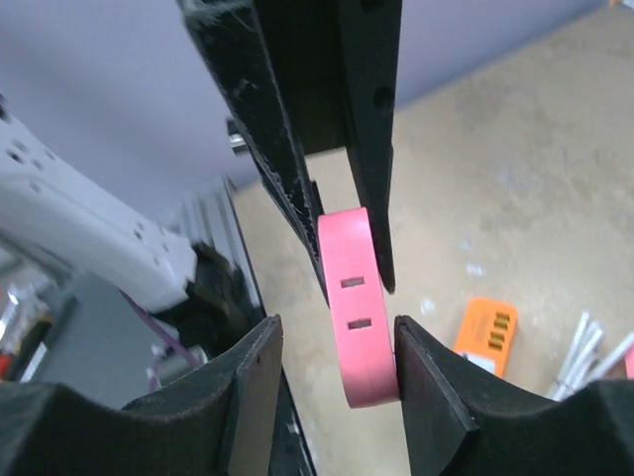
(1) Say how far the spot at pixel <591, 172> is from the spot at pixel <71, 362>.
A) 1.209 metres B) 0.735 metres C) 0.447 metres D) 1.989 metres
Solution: B
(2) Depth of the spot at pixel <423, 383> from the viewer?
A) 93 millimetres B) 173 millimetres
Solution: A
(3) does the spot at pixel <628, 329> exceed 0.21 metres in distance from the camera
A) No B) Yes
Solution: B
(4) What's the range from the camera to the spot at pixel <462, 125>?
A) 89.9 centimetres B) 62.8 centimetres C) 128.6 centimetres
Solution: B
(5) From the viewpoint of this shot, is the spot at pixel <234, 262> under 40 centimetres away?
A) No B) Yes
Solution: A
